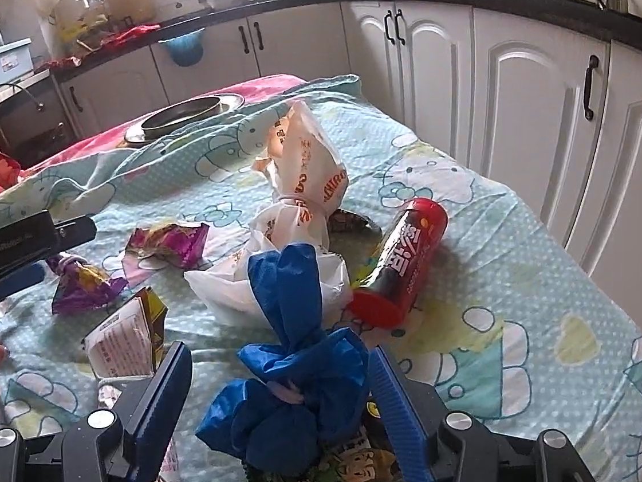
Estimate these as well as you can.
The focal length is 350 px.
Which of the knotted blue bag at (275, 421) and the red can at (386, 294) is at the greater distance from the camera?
red can
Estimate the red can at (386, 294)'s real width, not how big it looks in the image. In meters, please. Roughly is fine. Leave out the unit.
0.03
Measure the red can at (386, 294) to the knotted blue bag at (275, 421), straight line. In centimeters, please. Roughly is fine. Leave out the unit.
9
